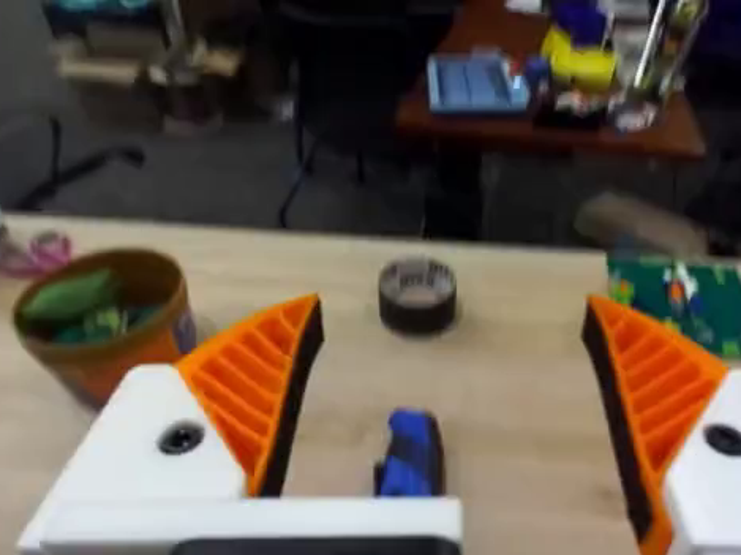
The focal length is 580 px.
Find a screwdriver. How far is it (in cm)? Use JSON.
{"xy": [406, 451], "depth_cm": 47.2}
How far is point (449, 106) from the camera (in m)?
1.312
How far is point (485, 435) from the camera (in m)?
0.529
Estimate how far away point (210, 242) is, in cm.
74.2
